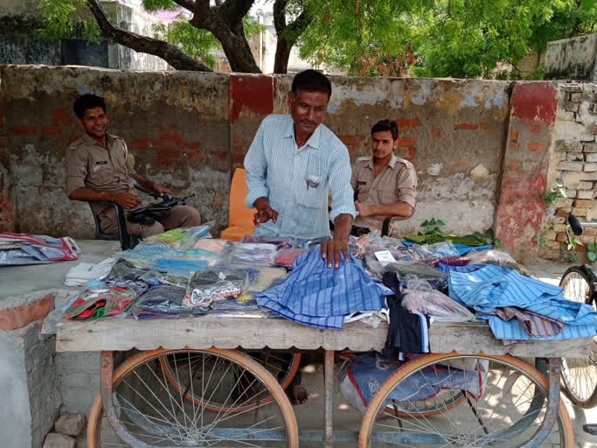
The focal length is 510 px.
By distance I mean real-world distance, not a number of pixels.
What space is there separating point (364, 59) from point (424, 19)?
1209mm

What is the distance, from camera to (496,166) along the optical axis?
5128 mm

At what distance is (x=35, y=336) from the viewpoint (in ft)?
7.98

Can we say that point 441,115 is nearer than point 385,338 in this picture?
No

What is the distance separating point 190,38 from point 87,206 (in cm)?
510

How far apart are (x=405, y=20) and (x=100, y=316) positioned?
7.72m

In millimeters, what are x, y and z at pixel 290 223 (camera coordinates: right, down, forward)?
(-46, -3, 2964)

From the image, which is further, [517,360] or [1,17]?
[1,17]

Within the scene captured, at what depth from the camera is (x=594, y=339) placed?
10.1 ft

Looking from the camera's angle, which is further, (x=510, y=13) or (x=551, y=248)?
(x=510, y=13)

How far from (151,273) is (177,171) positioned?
302 centimetres

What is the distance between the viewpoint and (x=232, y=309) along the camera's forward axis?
2.05 meters

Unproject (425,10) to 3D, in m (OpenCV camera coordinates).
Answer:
(1.39, -2.34, 5.56)

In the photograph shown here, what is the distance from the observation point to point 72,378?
265cm

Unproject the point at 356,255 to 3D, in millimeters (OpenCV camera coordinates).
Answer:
(292, 157, 2562)

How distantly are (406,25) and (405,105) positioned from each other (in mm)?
3143

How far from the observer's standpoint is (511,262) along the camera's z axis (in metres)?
2.46

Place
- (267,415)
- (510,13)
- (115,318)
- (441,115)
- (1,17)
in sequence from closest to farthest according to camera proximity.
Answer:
(115,318) → (267,415) → (441,115) → (510,13) → (1,17)

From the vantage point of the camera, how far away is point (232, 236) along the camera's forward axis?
4150 mm

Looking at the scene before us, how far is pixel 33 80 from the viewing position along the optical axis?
4.87 m

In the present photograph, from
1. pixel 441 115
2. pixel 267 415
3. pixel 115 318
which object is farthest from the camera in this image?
pixel 441 115

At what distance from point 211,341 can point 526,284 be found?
4.28ft

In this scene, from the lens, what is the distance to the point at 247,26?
31.7 feet
